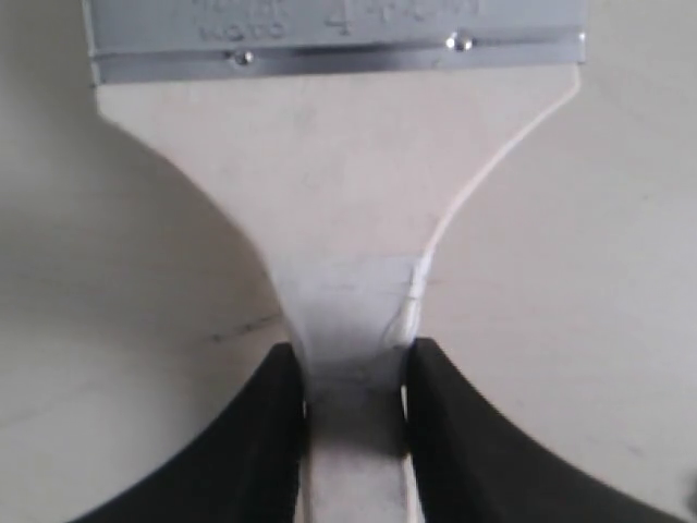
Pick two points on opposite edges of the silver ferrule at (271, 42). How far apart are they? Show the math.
Actual size ≈ 9.0 cm
Edge pixels: (88, 42), (584, 42)
Apparent size = 584 − 88 = 496 px
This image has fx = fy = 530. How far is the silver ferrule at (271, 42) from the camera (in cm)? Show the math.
Depth = focal length × actual size ÷ apparent size = 530 × 9.0 ÷ 496 = 9.6 cm
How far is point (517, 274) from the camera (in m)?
0.143
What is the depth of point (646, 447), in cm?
15.1
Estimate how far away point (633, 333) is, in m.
0.145
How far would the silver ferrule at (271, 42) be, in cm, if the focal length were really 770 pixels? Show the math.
Depth = focal length × actual size ÷ apparent size = 770 × 9.0 ÷ 496 = 14.0 cm
